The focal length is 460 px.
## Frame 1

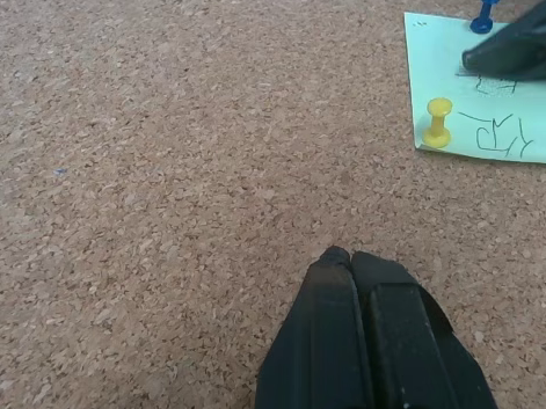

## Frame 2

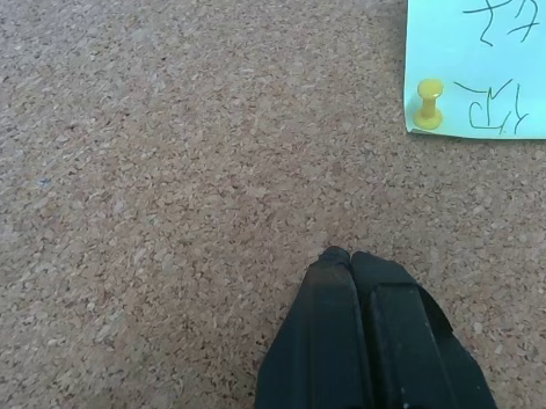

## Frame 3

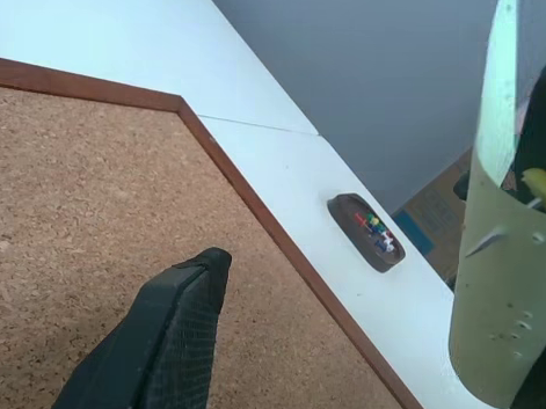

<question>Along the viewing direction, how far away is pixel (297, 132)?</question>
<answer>around 55.1 cm</answer>
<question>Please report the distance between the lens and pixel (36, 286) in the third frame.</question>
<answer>around 15.1 cm</answer>
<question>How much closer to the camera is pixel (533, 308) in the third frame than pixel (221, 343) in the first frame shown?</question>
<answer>3.7 cm</answer>
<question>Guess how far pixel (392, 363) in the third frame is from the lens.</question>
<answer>around 31.0 cm</answer>
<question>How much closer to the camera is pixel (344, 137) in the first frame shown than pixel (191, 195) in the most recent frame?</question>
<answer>12.6 cm</answer>
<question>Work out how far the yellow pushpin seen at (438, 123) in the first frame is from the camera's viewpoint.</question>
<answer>around 12.4 cm</answer>
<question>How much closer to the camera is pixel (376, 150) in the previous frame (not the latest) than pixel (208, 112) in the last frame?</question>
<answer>26.0 cm</answer>
